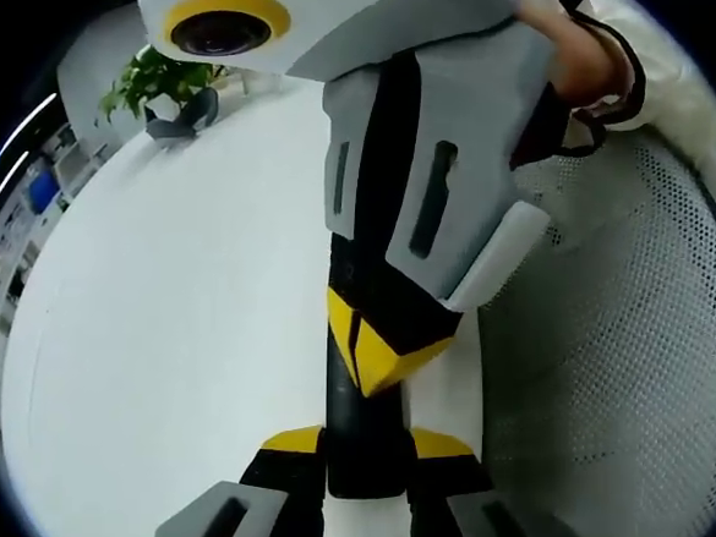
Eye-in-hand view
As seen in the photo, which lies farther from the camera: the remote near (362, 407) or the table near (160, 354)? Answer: table
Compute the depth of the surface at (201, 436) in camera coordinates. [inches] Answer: 4.4
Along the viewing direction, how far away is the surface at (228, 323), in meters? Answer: 0.158
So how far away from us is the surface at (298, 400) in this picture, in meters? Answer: 0.128
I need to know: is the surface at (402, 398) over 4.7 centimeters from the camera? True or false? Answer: True
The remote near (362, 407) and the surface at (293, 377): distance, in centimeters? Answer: 4.9
